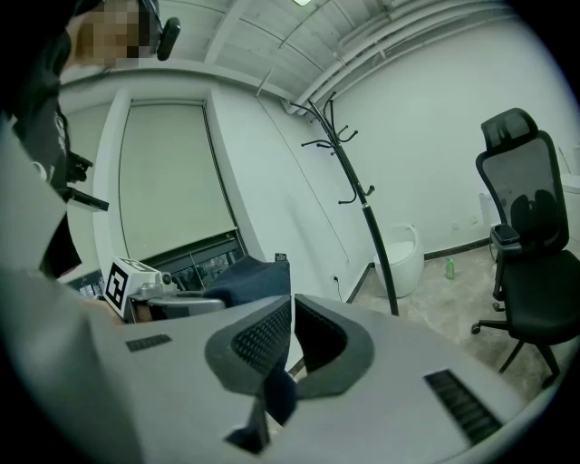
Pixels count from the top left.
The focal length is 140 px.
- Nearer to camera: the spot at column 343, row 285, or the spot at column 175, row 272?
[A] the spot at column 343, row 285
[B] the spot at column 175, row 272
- B
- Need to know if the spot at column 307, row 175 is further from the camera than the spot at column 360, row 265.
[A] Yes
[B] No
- B
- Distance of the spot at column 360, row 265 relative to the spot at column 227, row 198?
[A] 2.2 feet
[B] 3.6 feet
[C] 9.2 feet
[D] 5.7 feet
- D
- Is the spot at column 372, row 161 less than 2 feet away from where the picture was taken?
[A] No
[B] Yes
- A
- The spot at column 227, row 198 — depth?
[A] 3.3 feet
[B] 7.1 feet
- A
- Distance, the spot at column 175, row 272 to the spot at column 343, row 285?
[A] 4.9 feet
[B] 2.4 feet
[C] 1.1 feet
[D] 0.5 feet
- A
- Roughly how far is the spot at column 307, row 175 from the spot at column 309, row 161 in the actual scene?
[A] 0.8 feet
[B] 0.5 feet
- A
